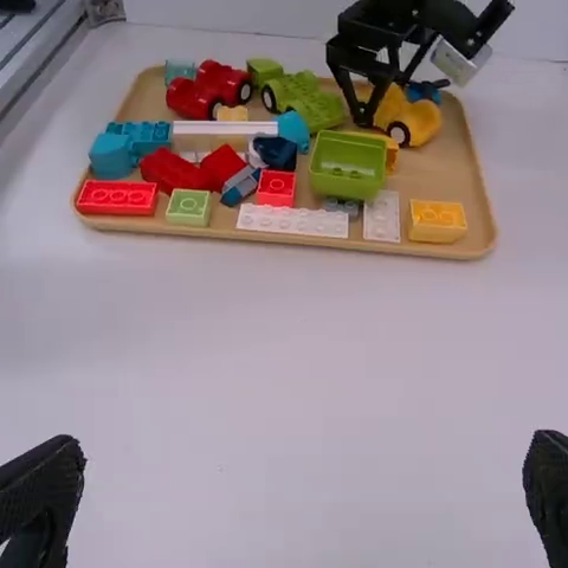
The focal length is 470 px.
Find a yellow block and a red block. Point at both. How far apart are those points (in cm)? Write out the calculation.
Yellow block: pixel (438, 221), depth ≈ 40.0 cm
Red block: pixel (102, 198), depth ≈ 40.2 cm
Offset across the image ≈ 29.2 cm
Depth offset = 40.2 - 40.0 = 0.2 cm
Total distance = sqrt(offset across the image^2 + depth offset^2) = sqrt(29.2^2 + 0.2^2) = 29.2 cm
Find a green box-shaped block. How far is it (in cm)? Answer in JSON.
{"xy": [346, 168], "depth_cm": 43.4}
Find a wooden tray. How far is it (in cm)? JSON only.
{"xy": [438, 170], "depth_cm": 47.7}
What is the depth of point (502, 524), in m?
0.279
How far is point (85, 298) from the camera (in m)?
0.359
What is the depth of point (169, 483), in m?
0.282
